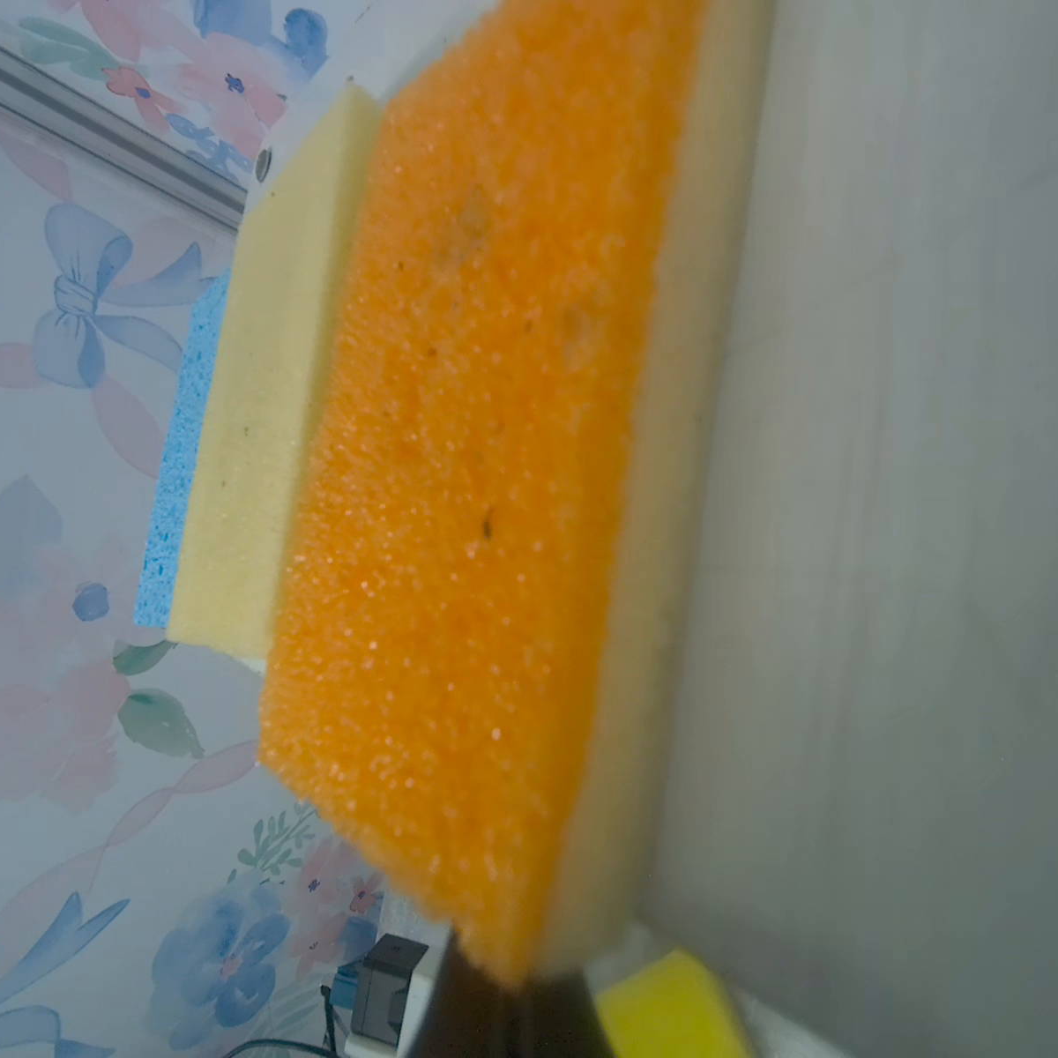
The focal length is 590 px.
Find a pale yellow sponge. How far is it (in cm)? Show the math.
Pixel: (299, 229)
Endpoints: (212, 648), (320, 121)
Apparent size = sqrt((320 - 212)^2 + (648 - 121)^2) = 538 px
Actual size: about 11.9 cm
Distance from the camera = focal length * actual size / apparent size = 590 * 11.9 / 538 = 13.1 cm
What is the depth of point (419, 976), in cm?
26.2
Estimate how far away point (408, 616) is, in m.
0.08
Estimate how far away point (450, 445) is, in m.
0.08
